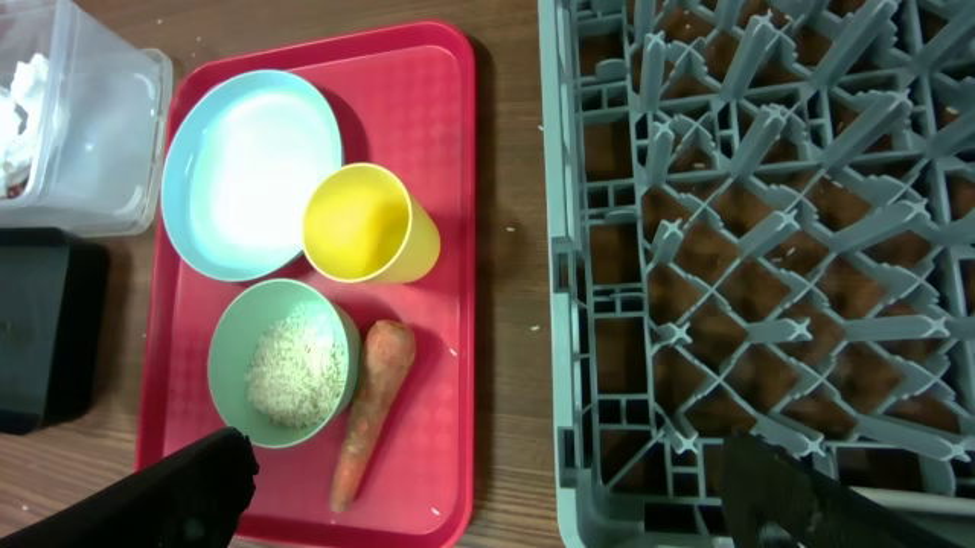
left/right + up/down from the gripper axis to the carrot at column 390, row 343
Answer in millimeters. It's 65 mm left and 114 mm down in the gripper's frame.
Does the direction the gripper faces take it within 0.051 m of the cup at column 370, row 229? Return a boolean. False
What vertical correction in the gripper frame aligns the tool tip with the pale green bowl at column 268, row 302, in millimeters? It's 104 mm down in the gripper's frame.
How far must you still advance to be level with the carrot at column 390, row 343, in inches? Approximately 8.5 in.
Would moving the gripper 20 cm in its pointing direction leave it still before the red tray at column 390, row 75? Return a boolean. True
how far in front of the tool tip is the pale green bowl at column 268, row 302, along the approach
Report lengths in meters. 0.257 m more.
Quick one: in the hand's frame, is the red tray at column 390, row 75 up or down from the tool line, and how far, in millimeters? You'd move 51 mm up.
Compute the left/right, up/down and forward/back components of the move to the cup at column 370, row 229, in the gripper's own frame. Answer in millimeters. The hand-frame displacement from the fingertips to the cup at column 370, row 229 is 85 mm left, 51 mm down and 275 mm forward.
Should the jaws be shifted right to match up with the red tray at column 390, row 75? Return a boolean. False
